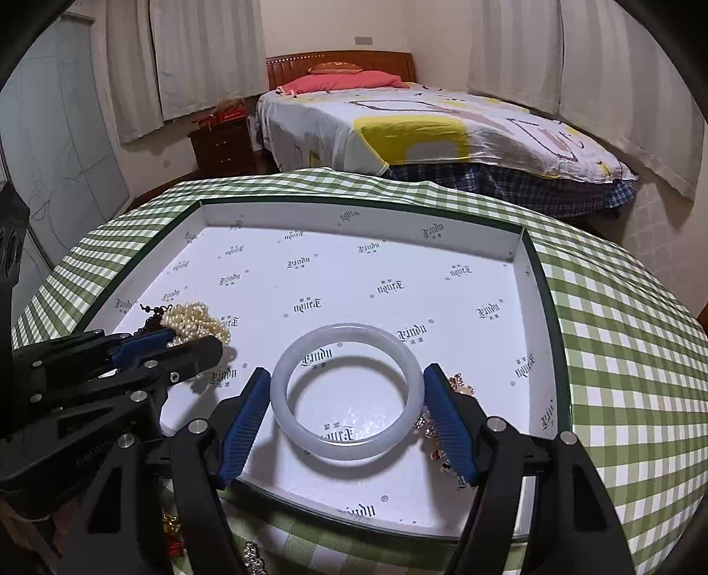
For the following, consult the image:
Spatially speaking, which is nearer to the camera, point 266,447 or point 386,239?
point 266,447

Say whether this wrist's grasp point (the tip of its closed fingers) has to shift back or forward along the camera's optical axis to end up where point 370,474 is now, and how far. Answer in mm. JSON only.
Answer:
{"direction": "back", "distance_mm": 19}

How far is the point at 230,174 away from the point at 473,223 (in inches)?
84.40

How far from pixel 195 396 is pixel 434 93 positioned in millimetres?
1637

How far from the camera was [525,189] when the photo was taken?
0.515 meters

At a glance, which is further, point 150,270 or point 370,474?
point 150,270

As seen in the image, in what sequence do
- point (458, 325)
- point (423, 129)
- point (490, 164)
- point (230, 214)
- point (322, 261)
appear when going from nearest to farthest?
point (458, 325) → point (322, 261) → point (230, 214) → point (423, 129) → point (490, 164)

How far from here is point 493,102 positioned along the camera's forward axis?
110.0 cm

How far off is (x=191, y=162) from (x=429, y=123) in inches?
92.75

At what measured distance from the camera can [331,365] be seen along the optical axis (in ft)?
0.503

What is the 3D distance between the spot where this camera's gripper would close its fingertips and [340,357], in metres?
0.028

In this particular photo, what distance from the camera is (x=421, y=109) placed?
0.468m

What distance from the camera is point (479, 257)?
0.208 metres

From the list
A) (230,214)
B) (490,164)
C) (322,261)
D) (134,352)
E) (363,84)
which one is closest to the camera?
(134,352)

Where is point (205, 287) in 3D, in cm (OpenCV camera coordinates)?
(-11.8, -1.4, 20.9)

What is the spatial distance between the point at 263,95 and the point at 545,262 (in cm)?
225.3

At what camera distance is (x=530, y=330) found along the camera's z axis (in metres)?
0.146

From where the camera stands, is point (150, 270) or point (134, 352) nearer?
point (134, 352)

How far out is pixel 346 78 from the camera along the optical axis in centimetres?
147.1

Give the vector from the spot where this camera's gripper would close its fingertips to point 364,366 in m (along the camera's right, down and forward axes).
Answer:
(0.010, -0.001, 0.022)

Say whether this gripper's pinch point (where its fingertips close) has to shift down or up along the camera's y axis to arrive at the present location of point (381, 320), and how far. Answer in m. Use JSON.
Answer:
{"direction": "up", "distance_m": 0.026}

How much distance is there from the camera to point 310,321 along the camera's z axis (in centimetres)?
17.7

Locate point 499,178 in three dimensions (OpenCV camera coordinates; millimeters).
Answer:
(331, -267, 467)

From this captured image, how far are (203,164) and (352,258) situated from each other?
2.103 meters

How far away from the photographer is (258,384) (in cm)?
10.3

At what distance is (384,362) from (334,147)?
41.6 cm

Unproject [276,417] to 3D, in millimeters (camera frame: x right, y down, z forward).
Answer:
(-29, 48, 106)
